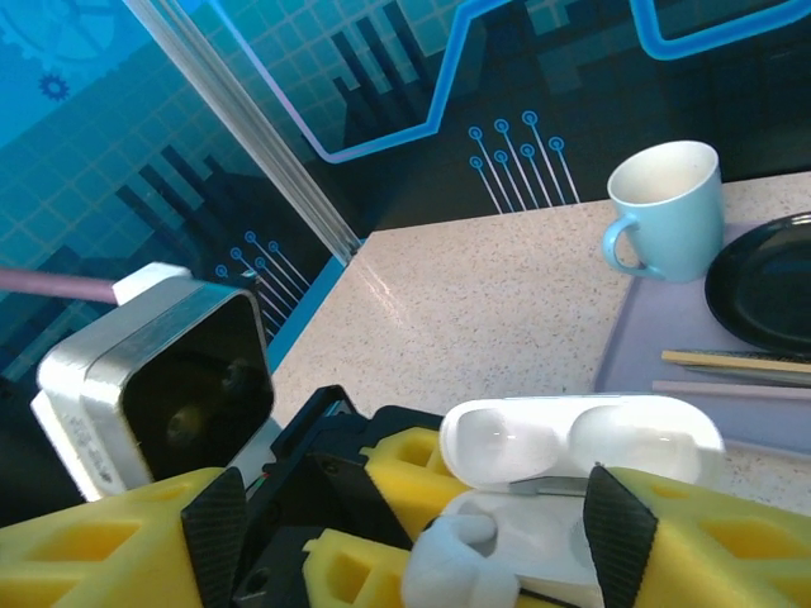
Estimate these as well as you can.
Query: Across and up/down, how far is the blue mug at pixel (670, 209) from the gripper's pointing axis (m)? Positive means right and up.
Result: [0.202, -0.028]
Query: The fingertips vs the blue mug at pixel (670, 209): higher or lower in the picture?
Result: lower
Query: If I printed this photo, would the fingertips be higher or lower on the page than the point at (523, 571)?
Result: higher
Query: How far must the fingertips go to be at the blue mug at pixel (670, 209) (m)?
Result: 0.372
